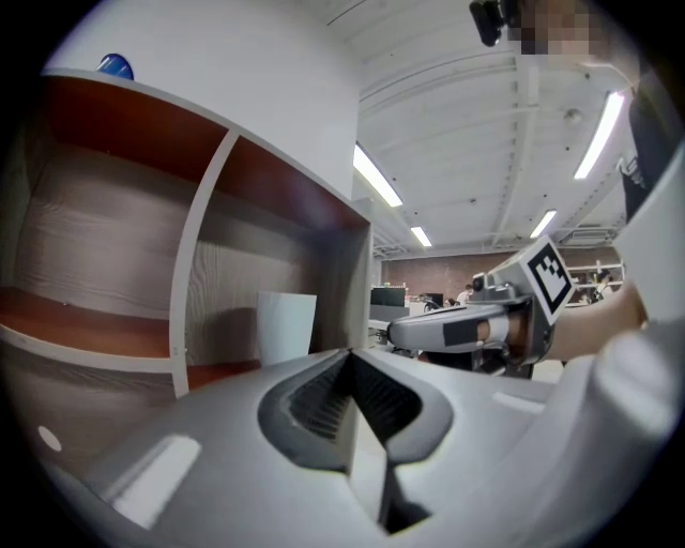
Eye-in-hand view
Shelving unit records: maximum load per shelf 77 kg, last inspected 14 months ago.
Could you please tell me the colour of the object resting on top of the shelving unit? The object on top of the shelving unit is blue.
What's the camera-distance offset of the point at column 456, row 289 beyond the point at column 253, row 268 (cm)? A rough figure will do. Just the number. 354
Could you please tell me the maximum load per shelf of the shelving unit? 77 kg per shelf.
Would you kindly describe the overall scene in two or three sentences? A gripper is in the foreground, facing a shelving unit with open compartments, one of which holds a cup. To the right, a person is close by, along with a second device bearing a square black-and-white marker. Behind them is a large indoor room with long ceiling lights and office-like furnishings.
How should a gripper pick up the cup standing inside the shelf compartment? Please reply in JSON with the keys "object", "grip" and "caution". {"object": "cup in the shelf compartment", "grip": "close gently on opposite sides of the cup and keep it upright", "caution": "avoid squeezing hard or bumping the shelf walls while pulling it out"}
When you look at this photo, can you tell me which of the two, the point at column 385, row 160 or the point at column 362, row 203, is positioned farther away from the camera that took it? point at column 385, row 160
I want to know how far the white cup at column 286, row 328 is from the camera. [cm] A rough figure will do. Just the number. 17
